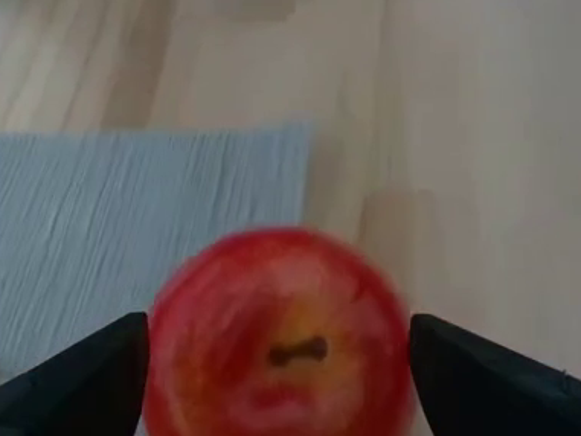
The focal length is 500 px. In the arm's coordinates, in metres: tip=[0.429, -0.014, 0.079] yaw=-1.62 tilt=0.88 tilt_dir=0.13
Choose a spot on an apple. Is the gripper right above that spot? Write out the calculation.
Apple: at (279, 375)
Spot straight below the gripper: (294, 355)
Offset right in the picture ≈ -0.004 m
Offset up in the picture ≈ -0.004 m
Picture right, in the arm's axes = (cos(yaw), sin(yaw)) = (cos(-1.62), sin(-1.62)) = (-0.049, -0.999)
Picture up, in the arm's axes = (-sin(yaw), cos(yaw)) = (0.999, -0.049)
Move = offset right · picture right + offset up · picture up = -0.004 · (-0.049, -0.999) + (-0.004) · (0.999, -0.049) = (-0.004, 0.004) m
Goal = tip + move = (0.429, -0.014) + (-0.004, 0.004) = (0.425, -0.010) m
Distance to move = √((-0.004)² + 0.004²) = 0.006 m
Lined up (within 0.02 m)? 0.006 < 0.02, so yes
